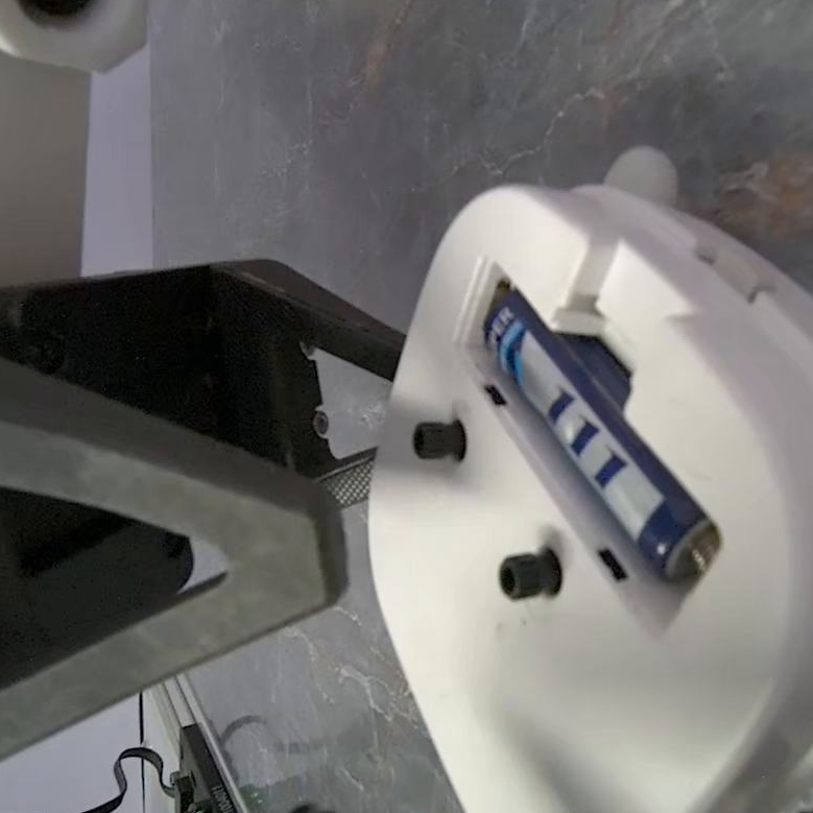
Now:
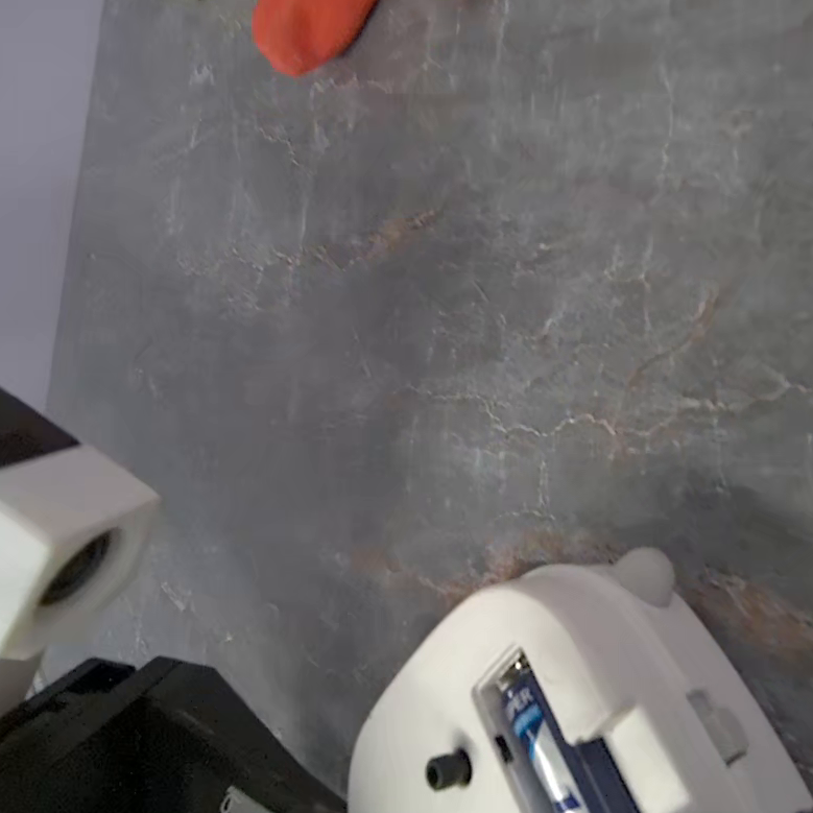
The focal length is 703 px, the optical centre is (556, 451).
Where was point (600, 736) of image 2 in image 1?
[584, 309]
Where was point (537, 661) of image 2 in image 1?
[511, 261]
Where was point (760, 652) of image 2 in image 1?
[797, 234]
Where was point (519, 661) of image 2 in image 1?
[495, 283]
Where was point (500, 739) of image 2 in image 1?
[490, 388]
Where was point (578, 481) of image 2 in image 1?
[576, 173]
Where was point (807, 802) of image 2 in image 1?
out of view
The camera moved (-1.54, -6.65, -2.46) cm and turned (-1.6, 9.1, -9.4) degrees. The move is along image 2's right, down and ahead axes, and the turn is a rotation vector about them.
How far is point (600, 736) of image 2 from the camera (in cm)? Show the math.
In image 1: (584, 309)
Lens distortion: small, but non-square pixels can throw off triangulation
Depth by eye ≈ 11.9 cm
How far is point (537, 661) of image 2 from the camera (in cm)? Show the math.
In image 1: (511, 261)
Lens distortion: small, but non-square pixels can throw off triangulation
Depth by eye ≈ 12.5 cm
